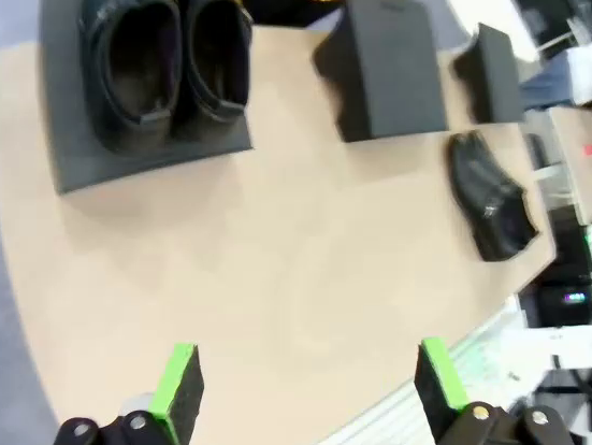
what is distance of the point at 192,368 to the camera
Measure in centimeters.
12.8 cm.
Taking depth into account, what's the distance between the point at 40,36 and the point at 334,210? Measure in centimeters.
43.4 cm.
in the picture how much farther away the point at 401,130 is than the point at 40,36
Measure in centimeters.
28.6 cm.
Of the two, the point at 114,287 and the point at 346,111, which one is farther back?
The point at 346,111.
Is the point at 481,189 nearer to the point the photo was taken from than the point at 334,210?
No.
